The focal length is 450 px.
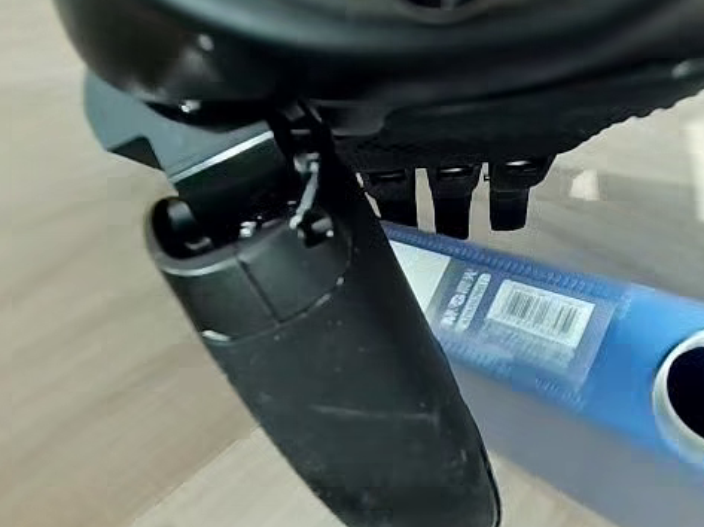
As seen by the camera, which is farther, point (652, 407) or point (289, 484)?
point (289, 484)

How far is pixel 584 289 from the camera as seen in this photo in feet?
0.35

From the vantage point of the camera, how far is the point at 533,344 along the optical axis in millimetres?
109

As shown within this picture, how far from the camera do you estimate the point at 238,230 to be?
2.39 inches

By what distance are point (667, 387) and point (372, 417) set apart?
0.07m

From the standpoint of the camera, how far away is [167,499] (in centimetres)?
36.7

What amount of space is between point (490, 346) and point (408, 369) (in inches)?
2.04

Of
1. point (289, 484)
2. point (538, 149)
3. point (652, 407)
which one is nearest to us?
point (538, 149)

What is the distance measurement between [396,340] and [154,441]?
1.136 feet

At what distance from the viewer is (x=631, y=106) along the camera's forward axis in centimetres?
5.3

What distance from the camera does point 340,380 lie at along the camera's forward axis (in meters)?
0.07

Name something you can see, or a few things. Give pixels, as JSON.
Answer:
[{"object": "blue folder", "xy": [691, 408]}, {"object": "cabinet shelf", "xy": [37, 289]}]

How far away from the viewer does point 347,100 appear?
0.05 metres

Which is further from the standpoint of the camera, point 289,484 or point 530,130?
point 289,484

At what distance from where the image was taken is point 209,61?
0.05 m

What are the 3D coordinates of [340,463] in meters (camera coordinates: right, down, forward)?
(-0.002, 0.032, 0.072)

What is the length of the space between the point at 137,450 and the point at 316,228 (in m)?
0.36

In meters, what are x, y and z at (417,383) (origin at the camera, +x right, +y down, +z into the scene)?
(0.010, 0.019, 0.069)
